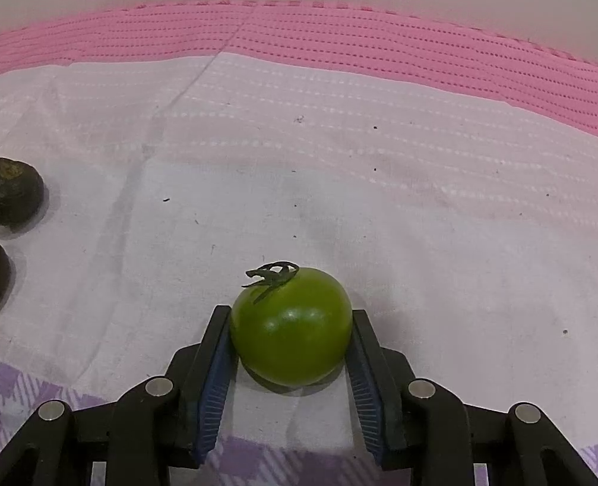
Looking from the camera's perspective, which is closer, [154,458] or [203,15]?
[154,458]

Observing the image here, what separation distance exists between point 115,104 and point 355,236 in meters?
0.18

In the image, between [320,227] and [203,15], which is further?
[203,15]

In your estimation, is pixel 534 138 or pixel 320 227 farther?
pixel 534 138

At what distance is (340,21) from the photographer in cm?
30.0

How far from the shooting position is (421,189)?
173 millimetres

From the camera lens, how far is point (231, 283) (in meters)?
0.14

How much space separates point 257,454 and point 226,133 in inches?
6.11

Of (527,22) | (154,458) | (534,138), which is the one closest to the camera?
(154,458)

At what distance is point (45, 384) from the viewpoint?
4.10 inches

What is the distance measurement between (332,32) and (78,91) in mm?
218

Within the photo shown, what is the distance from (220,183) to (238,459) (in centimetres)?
11.8

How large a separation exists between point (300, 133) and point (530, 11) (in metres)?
0.35

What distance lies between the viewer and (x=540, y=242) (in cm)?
15.7

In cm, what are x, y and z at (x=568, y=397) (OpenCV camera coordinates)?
(11.0, 6.5, 11.0)

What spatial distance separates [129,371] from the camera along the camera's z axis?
0.11 m

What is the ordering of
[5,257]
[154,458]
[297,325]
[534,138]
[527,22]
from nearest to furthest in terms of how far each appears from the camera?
[154,458]
[297,325]
[5,257]
[534,138]
[527,22]

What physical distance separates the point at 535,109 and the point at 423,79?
10.3 centimetres

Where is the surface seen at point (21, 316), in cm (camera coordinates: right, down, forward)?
(-11.5, 3.2, 11.9)

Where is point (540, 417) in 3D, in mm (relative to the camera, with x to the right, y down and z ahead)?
(56, 41, 64)

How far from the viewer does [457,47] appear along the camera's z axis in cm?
28.9

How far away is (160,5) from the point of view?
0.33 meters

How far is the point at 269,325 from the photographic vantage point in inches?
3.88
